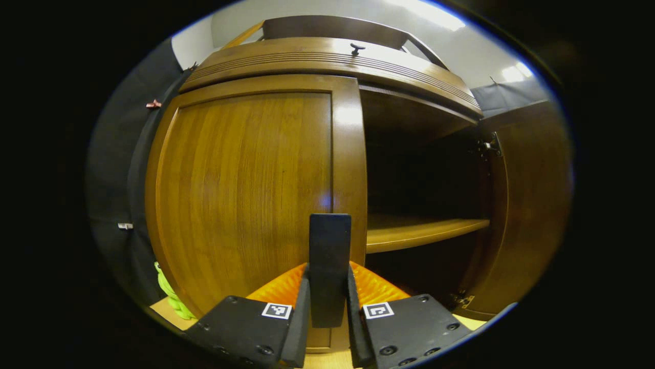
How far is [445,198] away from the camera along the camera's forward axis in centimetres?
32.2

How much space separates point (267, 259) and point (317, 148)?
135 millimetres

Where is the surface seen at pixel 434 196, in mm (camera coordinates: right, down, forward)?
(285, 28, 363)

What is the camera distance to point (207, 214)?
13.7 cm

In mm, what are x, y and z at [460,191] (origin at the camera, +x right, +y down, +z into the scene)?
(297, 12, 274)

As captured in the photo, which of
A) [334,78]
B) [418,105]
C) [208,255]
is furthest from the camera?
[418,105]

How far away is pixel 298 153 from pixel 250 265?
0.139 m

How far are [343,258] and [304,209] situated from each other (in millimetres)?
63

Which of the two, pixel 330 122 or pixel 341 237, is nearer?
pixel 341 237

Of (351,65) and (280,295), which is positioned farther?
(351,65)

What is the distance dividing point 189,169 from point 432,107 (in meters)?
0.356

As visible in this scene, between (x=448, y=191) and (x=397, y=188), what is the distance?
19.0 centimetres

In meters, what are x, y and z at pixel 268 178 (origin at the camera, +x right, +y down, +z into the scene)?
(-0.054, -0.010, 0.148)

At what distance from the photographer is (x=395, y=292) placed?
0.254 feet

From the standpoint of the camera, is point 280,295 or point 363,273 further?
point 363,273

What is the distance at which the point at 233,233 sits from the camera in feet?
0.459

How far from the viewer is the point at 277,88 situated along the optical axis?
153mm

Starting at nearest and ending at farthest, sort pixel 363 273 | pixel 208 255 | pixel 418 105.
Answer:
pixel 363 273
pixel 208 255
pixel 418 105

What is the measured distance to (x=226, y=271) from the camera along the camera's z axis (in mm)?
135

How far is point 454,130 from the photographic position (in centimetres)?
25.9

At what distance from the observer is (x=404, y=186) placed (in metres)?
0.491

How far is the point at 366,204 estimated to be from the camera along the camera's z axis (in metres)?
0.157

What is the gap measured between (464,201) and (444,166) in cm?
11.5
